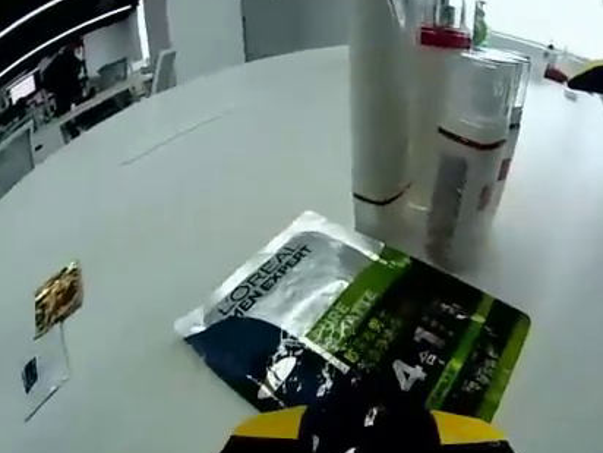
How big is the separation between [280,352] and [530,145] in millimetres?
373

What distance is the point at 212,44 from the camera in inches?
97.96

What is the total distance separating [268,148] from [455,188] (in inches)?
9.15

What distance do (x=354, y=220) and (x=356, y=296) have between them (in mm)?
58

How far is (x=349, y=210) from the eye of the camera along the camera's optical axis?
222 mm

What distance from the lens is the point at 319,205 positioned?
0.232 meters

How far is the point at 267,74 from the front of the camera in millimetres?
738

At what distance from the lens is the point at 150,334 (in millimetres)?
161

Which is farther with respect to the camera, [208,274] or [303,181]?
[303,181]

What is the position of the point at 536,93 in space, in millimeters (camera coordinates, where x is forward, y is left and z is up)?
(577, -571, 381)

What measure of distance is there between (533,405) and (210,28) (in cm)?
317.3

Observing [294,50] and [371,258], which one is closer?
[371,258]

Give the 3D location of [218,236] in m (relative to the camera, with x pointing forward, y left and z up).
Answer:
(0.221, 0.061, -0.006)

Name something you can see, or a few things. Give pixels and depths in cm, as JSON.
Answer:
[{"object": "tall white tube", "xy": [381, 69], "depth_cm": 12.7}, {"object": "white counter", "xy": [158, 230], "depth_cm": 24.2}]

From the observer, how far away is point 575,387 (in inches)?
3.56

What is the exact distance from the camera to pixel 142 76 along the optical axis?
2002 mm

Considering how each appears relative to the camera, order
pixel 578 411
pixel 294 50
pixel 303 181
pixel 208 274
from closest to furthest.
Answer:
1. pixel 578 411
2. pixel 208 274
3. pixel 303 181
4. pixel 294 50

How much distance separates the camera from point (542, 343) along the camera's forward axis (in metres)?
0.115
